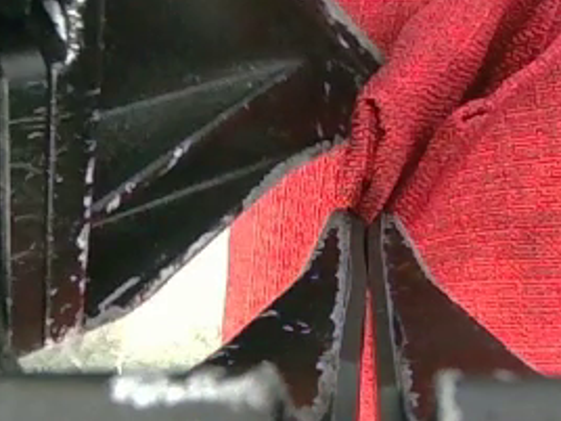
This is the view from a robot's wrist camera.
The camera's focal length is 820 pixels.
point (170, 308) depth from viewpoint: 9.2 in
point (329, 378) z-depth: 3.1 in
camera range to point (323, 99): 5.4 in
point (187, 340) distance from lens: 9.1 in
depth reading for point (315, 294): 4.1 in
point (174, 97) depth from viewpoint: 4.5 in
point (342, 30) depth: 5.0 in
